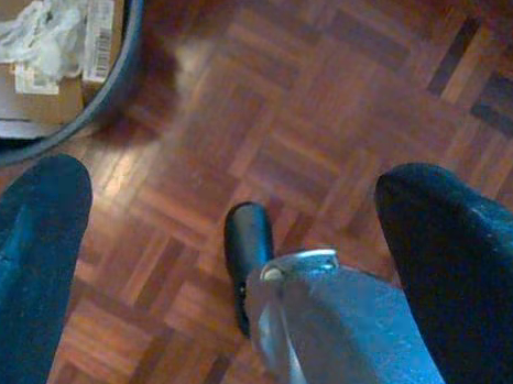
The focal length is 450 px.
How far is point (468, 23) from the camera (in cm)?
64.9
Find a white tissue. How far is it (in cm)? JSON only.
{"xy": [43, 40], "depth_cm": 50.9}
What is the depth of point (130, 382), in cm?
66.4
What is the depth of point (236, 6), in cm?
64.9
